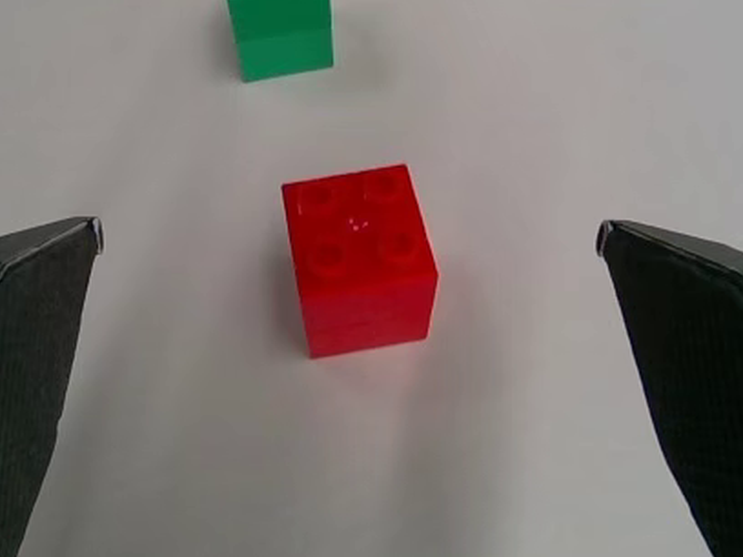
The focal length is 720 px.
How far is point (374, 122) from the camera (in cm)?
21.9
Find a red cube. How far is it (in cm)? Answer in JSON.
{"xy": [363, 261], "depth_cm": 14.7}
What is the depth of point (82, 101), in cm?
22.8
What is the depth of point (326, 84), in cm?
22.9
